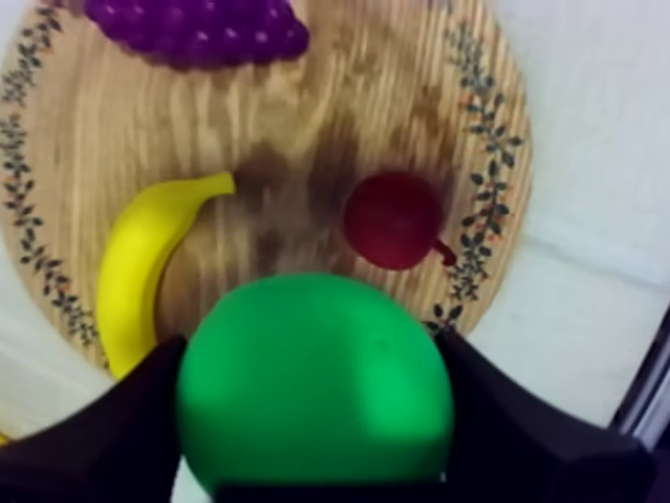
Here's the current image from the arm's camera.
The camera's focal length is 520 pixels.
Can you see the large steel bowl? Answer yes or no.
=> no
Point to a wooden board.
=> (x=266, y=146)
